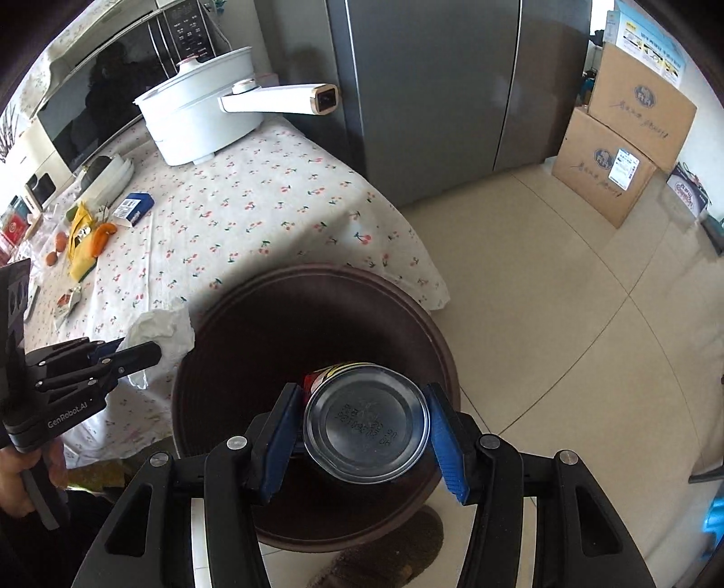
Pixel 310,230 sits 0.258 metres from the camera.
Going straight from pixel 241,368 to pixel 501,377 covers 0.446 metres.
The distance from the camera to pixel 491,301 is 0.547 metres.
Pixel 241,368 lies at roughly 0.302 metres from the camera.
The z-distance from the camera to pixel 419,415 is 0.104 metres.
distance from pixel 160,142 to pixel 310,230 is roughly 0.386 metres
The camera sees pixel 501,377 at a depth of 0.479 metres.
